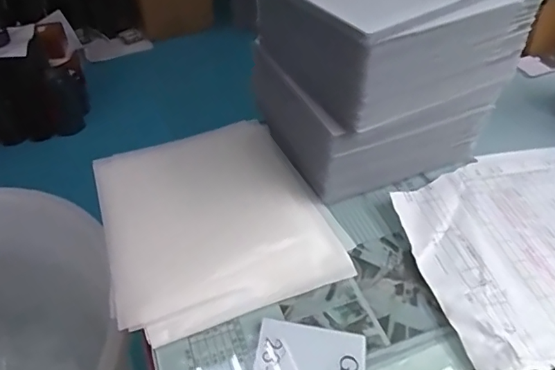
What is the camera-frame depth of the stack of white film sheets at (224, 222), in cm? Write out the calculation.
Edges: (110, 308), (331, 228)
Actual span across the view: about 22.7 cm
Span in the image = sqrt((331 - 110)^2 + (308 - 228)^2) = 235 px
Focal length: about 470 px
Depth = focal length * actual span / span in the image = 470 * 22.7 / 235 = 45.4 cm
